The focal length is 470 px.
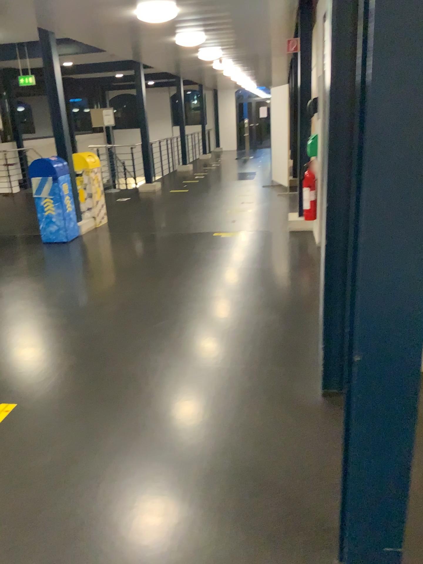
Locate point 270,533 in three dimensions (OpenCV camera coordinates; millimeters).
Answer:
(218, 928, 1692)

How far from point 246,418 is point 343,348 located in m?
0.60

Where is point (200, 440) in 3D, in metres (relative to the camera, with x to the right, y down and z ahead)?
(-0.05, 0.77, 2.19)

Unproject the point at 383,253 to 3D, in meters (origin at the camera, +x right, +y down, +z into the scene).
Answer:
(0.40, -0.05, 1.09)

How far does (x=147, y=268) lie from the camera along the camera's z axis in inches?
185

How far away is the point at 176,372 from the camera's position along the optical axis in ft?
9.21

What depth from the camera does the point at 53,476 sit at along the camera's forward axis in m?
2.02

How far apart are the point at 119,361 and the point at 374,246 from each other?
2184mm

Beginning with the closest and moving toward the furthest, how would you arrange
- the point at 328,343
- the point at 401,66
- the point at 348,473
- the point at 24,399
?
the point at 401,66
the point at 348,473
the point at 328,343
the point at 24,399

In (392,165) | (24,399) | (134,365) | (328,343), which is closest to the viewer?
(392,165)

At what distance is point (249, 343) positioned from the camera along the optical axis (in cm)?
310

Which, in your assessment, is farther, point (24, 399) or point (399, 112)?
point (24, 399)

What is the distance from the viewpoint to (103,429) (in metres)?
2.31

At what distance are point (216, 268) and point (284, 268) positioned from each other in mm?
663

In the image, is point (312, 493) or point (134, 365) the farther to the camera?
point (134, 365)

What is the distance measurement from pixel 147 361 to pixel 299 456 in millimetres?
1216

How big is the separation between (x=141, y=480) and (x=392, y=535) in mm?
1023

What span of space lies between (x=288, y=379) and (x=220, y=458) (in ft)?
2.45

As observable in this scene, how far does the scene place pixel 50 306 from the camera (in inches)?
154

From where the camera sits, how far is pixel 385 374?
3.90 feet

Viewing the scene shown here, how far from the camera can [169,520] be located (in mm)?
1771

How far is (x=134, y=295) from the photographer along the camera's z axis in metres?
4.05

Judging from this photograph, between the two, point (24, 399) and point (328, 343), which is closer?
point (328, 343)
